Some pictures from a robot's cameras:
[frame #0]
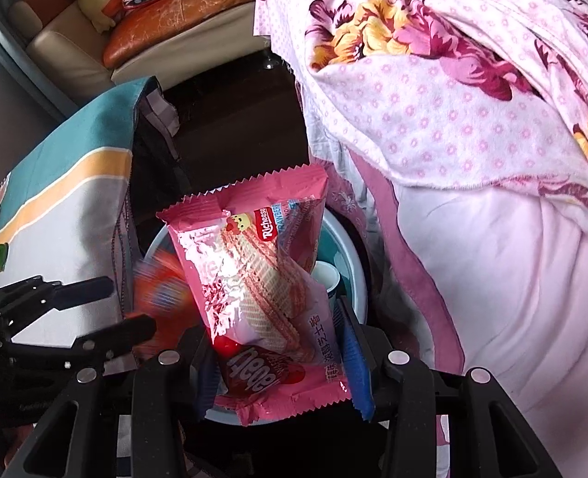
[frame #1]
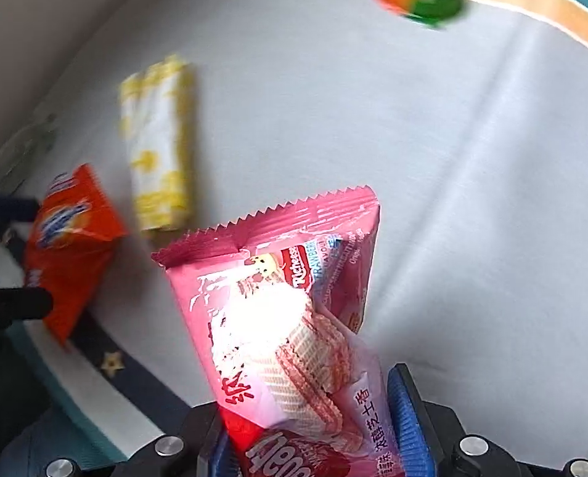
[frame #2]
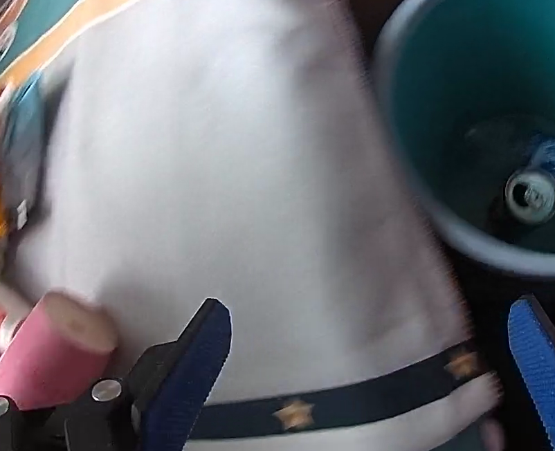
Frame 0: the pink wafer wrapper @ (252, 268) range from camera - 3.3 in.
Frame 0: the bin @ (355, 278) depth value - 9.1 in.
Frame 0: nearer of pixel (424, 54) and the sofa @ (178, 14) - Pixel (424, 54).
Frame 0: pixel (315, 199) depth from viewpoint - 3.9 in.
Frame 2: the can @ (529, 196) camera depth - 14.5 in.
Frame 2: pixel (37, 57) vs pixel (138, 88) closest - Pixel (138, 88).
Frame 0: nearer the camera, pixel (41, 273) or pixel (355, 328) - Pixel (355, 328).
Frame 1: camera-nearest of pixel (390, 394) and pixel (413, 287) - Pixel (390, 394).
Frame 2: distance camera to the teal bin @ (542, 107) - 14.5 in.
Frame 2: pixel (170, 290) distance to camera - 9.3 in.
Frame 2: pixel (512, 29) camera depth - 11.6 in.
